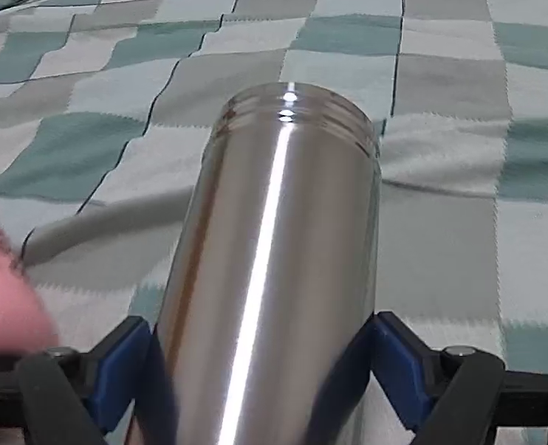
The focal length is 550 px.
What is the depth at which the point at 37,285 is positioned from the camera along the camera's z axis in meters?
0.324

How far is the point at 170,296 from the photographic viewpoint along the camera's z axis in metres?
0.133

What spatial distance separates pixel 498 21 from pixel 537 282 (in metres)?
0.359

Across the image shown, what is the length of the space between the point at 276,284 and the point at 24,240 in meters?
0.272

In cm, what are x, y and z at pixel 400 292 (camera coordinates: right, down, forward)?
(7.0, 3.9, 29.6)

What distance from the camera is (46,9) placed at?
688 mm

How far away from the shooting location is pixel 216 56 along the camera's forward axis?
0.511 metres

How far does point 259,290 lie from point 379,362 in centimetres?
3.3

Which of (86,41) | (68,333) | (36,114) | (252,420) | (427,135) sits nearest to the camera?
(252,420)

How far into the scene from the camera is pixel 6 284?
0.243m

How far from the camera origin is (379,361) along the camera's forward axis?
0.404ft

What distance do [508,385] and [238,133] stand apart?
0.326ft

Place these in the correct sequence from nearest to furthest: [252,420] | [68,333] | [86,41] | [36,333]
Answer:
[252,420], [36,333], [68,333], [86,41]

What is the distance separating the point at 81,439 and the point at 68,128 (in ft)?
1.411

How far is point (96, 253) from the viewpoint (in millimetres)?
336

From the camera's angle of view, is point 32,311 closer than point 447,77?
Yes

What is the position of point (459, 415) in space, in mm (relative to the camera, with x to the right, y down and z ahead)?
(27, 28, 74)

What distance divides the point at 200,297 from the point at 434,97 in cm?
36.0

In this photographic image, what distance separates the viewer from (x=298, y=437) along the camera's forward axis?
106 mm

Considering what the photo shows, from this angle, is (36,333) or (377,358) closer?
(377,358)

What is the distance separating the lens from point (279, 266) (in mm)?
125

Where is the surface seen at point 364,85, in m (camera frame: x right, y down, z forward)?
(0.077, -0.115, 0.450)

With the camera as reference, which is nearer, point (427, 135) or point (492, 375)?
point (492, 375)
